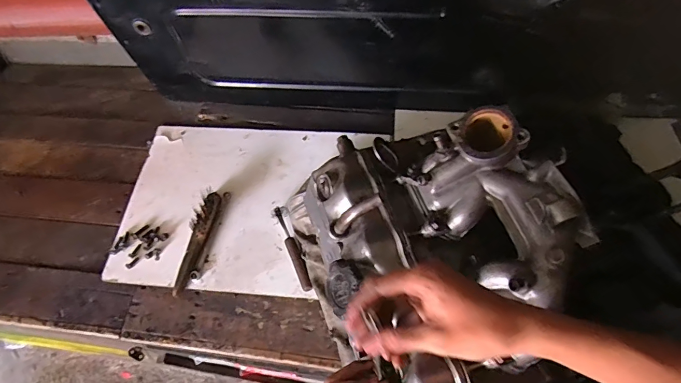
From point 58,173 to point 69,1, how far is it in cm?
35.9

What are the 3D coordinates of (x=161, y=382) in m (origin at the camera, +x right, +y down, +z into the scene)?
(-0.545, 0.584, 1.263)

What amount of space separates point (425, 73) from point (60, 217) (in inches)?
31.02

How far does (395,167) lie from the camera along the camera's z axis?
1.553 ft

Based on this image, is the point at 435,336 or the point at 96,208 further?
the point at 96,208

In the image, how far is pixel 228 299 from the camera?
74.1 centimetres

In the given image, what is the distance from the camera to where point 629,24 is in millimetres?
931

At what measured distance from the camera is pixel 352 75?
0.95 m

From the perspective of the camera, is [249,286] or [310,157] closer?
[249,286]

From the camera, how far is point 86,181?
88.0 cm

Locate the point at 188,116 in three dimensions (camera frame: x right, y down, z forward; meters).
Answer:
(-0.346, -0.171, 0.944)

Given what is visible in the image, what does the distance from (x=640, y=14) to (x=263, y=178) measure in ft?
2.90

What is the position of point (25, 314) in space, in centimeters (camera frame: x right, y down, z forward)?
(-56.9, 22.3, 74.9)

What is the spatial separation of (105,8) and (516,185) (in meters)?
0.73

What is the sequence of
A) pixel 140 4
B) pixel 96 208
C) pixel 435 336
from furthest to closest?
pixel 96 208
pixel 140 4
pixel 435 336

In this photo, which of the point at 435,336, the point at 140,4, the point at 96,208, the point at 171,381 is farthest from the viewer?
the point at 171,381

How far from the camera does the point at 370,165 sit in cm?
49.8

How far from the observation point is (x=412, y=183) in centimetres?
48.5

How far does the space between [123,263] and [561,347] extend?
735 millimetres

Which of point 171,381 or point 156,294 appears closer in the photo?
point 156,294

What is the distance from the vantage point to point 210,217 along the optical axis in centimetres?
79.3

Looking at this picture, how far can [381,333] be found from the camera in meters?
0.33

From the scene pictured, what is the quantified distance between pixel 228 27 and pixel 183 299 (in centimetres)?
59.7
